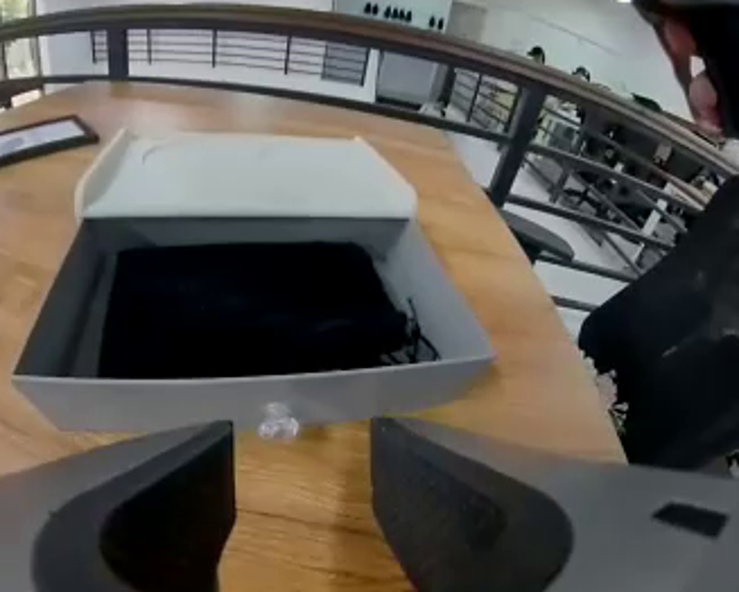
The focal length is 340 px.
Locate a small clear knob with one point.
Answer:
(279, 421)

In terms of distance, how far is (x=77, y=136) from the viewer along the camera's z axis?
34.4 cm

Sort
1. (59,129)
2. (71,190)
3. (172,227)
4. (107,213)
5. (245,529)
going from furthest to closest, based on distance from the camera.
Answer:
1. (59,129)
2. (71,190)
3. (172,227)
4. (107,213)
5. (245,529)

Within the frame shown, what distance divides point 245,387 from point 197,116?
600 mm

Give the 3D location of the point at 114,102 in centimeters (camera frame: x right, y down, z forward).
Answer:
(-52.8, -40.3, 51.7)

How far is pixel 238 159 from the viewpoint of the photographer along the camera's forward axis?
250 millimetres

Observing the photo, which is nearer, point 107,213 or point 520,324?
point 107,213

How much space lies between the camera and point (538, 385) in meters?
0.248

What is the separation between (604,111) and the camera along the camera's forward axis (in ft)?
2.748

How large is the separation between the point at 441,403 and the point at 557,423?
8.9cm

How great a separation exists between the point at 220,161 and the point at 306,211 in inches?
3.67

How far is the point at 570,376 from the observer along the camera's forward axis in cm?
26.3

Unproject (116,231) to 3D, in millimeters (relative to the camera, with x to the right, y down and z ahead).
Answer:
(-171, -41, 189)

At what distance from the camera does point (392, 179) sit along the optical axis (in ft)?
0.882

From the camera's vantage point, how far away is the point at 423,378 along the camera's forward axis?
18.3 centimetres

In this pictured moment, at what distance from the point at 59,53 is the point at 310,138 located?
27.088ft

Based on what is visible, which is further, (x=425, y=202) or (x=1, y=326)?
(x=425, y=202)

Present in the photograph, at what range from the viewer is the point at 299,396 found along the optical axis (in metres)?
0.161
